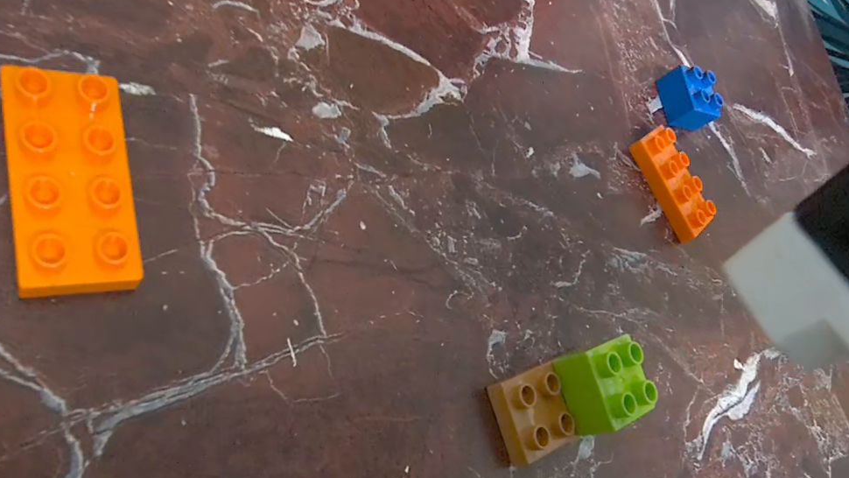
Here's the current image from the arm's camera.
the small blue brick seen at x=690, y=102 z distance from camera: 380 millimetres
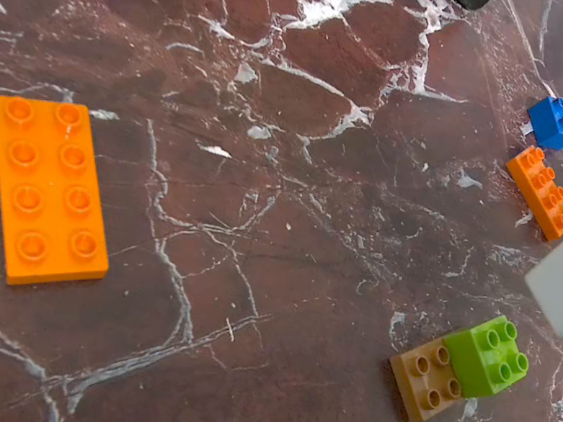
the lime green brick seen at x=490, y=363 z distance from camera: 244 millimetres
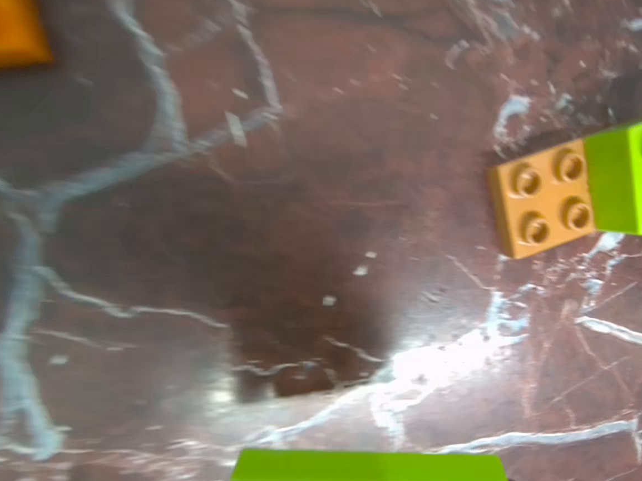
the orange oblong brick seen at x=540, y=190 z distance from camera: 129 millimetres
